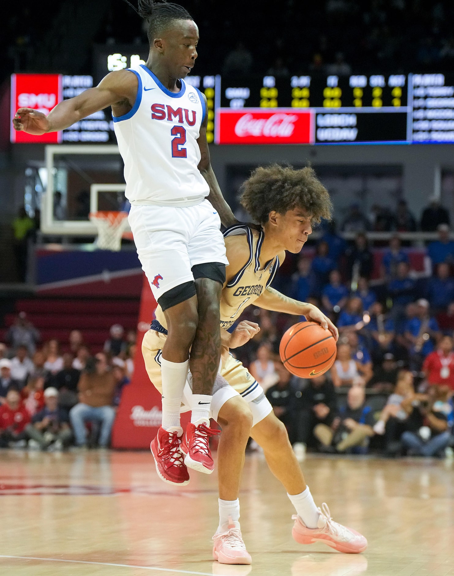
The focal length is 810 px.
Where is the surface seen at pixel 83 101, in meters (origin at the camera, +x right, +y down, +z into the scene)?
(-0.64, -0.82, 3.61)

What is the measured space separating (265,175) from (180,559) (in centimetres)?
207

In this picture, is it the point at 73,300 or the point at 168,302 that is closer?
the point at 168,302

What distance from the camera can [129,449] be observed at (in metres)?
11.3

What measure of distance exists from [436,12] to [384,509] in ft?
42.8

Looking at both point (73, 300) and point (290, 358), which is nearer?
point (290, 358)

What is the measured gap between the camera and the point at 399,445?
10.7 m

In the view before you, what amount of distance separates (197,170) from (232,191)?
1480 centimetres

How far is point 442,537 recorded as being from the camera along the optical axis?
5125mm

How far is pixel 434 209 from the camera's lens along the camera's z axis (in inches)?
616

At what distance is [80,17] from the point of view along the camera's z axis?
1822 centimetres

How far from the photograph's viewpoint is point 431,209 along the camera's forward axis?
617 inches

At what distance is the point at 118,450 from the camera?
1132cm

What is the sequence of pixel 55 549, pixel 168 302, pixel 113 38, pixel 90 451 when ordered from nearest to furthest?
pixel 168 302, pixel 55 549, pixel 90 451, pixel 113 38

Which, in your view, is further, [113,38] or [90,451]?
[113,38]

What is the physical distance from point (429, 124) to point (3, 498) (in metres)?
8.65

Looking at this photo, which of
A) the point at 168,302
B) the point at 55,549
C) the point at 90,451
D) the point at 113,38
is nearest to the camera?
the point at 168,302

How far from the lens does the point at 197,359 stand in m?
3.87

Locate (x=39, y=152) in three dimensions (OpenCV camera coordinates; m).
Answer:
(-4.28, -3.08, 18.55)

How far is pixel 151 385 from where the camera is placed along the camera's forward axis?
1118 cm

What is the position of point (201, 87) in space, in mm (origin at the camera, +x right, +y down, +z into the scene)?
(-396, -3115, 12695)

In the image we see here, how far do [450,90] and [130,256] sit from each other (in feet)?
24.1

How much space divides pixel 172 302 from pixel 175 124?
0.86m
